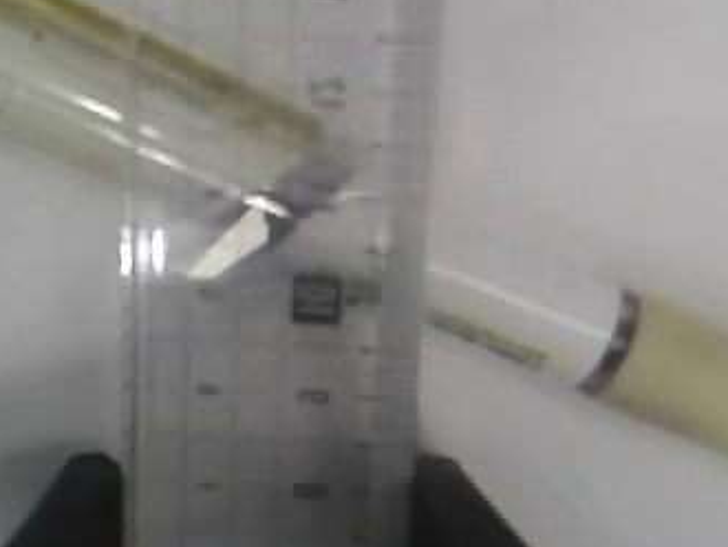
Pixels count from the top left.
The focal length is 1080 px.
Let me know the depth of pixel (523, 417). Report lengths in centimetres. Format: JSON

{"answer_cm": 12.2}

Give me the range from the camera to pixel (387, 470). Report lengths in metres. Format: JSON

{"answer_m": 0.119}

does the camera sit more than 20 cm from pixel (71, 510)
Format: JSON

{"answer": false}

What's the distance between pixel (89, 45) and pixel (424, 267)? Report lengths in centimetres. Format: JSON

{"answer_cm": 4.0}

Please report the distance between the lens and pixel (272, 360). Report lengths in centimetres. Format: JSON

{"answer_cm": 11.5}

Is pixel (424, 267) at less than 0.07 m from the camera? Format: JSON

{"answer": false}

